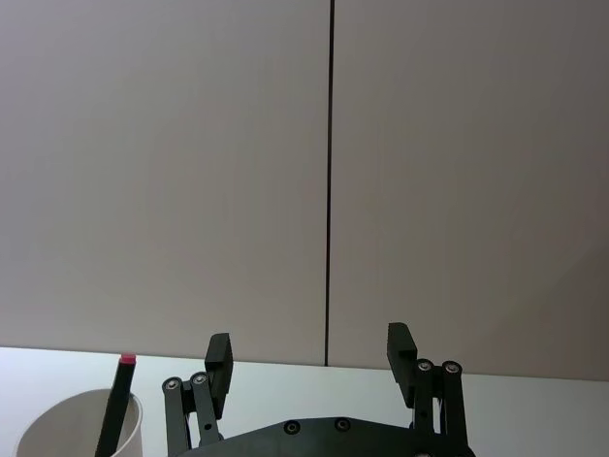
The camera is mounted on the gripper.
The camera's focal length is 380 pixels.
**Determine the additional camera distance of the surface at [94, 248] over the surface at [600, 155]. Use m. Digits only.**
0.115

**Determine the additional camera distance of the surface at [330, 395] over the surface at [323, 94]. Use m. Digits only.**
0.093

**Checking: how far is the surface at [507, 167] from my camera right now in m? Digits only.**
0.402

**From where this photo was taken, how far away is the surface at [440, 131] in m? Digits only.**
0.396

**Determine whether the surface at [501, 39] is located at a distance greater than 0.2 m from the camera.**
Yep

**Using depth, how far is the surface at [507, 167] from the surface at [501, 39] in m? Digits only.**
0.125

